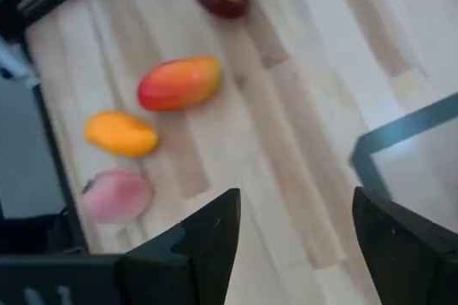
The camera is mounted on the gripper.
(1) Were the photo printed and hung upside down on a wall, which of the fuzzy pink toy peach or the dark red fruit at (232, 9) would be seen nearer the floor? Answer in JSON.
Solution: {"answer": "the dark red fruit"}
(2) Which way would a fan aimed from the dark red fruit at (232, 9) at the fuzzy pink toy peach push the air, right or left as seen by the camera? Answer in JSON.
Solution: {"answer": "left"}
(3) If you had to nudge the fuzzy pink toy peach into the gripper's reach, which direction, right or left, in the camera frame would you nudge it? Answer in JSON.
Solution: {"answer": "right"}
